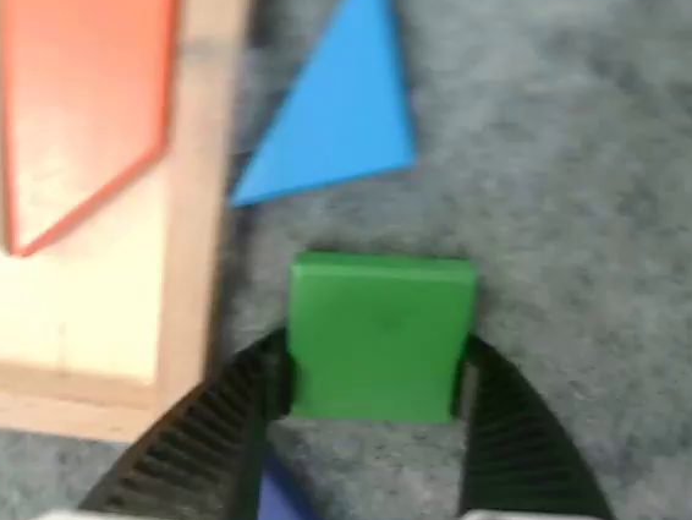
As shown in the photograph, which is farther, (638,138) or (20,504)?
(20,504)

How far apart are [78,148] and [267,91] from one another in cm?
3.3

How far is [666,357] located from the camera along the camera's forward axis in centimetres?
11.9

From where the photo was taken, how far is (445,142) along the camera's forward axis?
10.2 cm

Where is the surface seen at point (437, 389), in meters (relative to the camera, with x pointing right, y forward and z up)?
(0.018, 0.111, -0.026)

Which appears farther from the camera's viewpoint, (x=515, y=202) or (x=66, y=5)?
(x=515, y=202)

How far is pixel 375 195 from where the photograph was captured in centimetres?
10.6

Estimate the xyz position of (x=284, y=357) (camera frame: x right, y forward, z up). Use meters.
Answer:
(-0.012, 0.106, -0.019)

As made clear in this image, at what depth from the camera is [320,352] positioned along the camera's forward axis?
0.353 feet

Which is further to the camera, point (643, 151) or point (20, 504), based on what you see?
point (20, 504)

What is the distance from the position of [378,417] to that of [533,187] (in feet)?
0.180

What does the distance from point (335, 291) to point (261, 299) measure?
1.9cm

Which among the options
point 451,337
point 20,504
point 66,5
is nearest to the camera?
point 66,5

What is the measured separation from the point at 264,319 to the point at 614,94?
0.259ft

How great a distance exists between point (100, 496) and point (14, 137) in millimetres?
59

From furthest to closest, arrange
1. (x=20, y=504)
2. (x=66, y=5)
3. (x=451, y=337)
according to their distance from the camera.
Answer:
(x=20, y=504) > (x=451, y=337) > (x=66, y=5)

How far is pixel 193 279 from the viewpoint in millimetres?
102

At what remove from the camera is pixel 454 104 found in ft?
0.327

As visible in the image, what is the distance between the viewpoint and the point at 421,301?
10.3 centimetres

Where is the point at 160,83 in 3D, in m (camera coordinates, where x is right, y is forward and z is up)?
(-0.030, 0.089, 0.028)

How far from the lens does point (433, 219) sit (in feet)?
0.354

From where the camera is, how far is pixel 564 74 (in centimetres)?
9.8

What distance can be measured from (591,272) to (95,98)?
0.097 m
